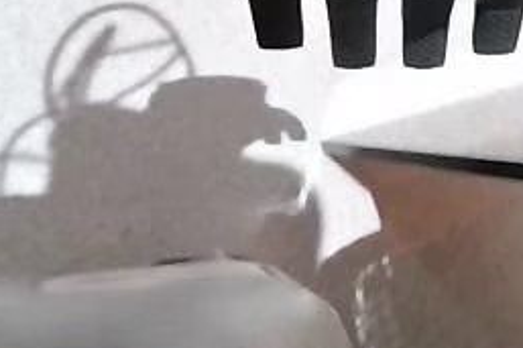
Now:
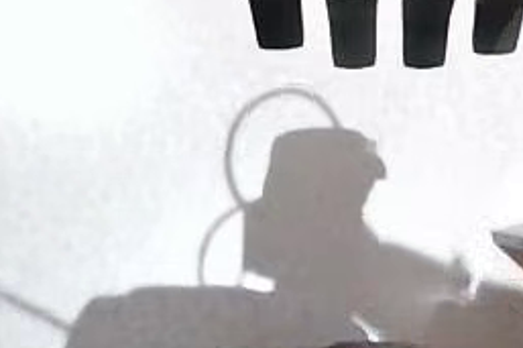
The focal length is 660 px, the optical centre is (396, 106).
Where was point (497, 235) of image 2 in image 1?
[327, 144]
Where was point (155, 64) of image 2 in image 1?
out of view
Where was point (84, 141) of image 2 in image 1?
out of view
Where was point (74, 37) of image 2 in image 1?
out of view
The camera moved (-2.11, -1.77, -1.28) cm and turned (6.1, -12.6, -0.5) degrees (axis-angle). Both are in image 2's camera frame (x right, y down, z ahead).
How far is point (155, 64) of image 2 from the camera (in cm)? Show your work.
Match in image 1: out of view, so can't triangulate
Estimated depth ≈ 54.2 cm
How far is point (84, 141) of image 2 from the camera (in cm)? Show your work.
Match in image 1: out of view, so can't triangulate
Estimated depth ≈ 51.8 cm
